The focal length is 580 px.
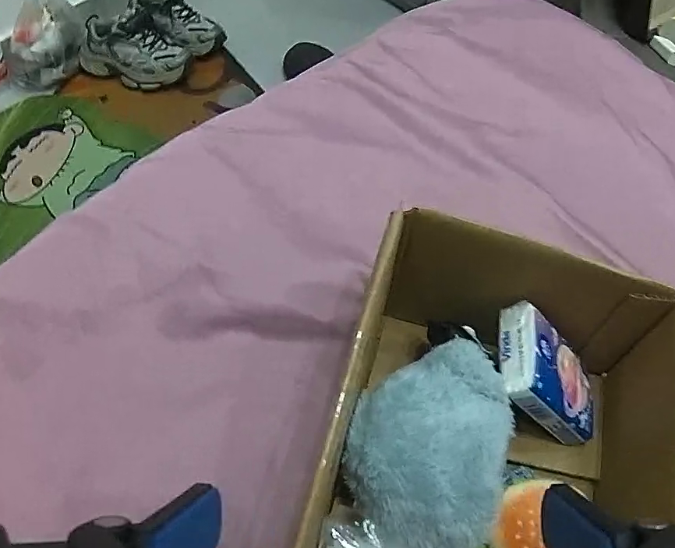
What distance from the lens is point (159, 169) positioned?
377 mm

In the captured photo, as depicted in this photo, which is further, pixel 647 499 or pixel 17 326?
pixel 17 326

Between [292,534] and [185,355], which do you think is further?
[185,355]

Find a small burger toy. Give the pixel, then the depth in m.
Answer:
[525,535], 0.223 m

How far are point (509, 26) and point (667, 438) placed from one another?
446 millimetres

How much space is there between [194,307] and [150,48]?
2.853 ft

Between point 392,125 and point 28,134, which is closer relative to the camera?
point 392,125

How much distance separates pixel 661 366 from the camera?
250 mm

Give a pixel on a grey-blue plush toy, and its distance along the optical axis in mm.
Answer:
(429, 434), 223 mm

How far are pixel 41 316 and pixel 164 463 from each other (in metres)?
0.116

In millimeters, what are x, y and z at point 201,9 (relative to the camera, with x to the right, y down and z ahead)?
(-325, -629, 1247)

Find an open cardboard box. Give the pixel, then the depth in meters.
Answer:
(646, 426), 0.248 meters

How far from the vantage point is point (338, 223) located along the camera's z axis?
365 millimetres

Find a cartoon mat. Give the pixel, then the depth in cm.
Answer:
(30, 168), 91.9 cm

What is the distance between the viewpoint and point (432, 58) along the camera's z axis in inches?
18.86

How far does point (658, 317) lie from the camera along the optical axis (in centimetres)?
26.3

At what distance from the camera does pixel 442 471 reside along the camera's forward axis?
21.7 cm

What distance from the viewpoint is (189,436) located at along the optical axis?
0.281 metres

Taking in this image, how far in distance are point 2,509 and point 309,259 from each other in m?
0.224

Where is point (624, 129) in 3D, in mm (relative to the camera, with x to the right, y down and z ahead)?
(252, -137, 464)

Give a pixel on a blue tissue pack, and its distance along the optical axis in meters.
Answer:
(545,371), 0.261 meters

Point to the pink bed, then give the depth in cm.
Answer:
[154, 318], 31.5 cm

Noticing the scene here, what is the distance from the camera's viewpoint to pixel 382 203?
0.379 m
